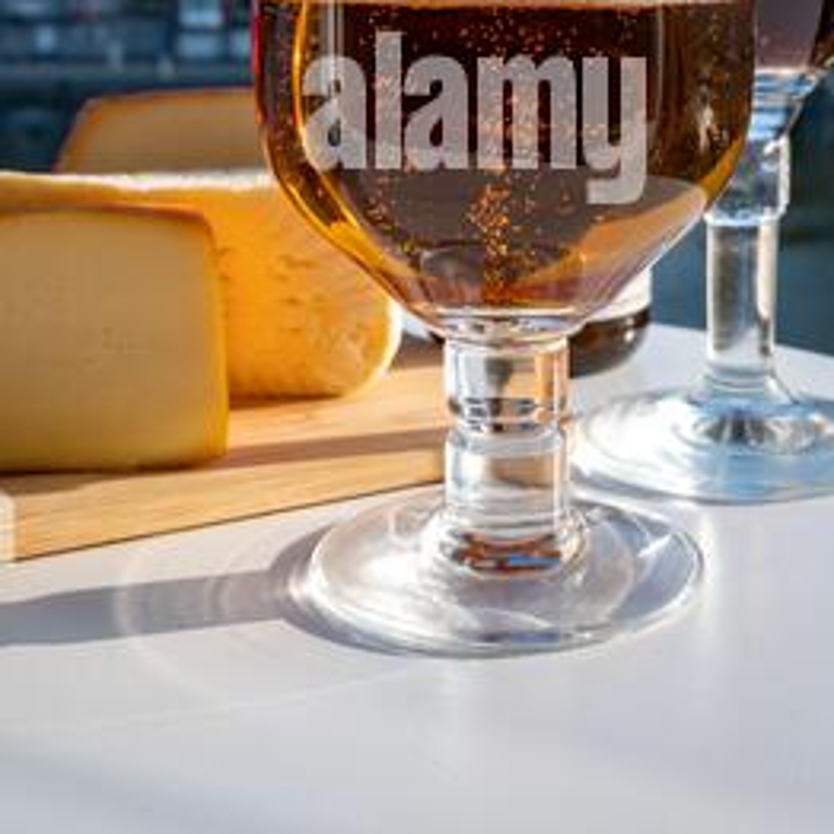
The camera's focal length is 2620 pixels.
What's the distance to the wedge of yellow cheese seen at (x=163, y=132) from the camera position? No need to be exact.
28 in.
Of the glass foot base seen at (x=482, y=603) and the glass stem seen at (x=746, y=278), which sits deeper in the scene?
The glass stem.
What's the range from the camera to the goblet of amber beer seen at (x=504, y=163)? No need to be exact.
19 in.
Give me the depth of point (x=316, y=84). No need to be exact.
20 in.
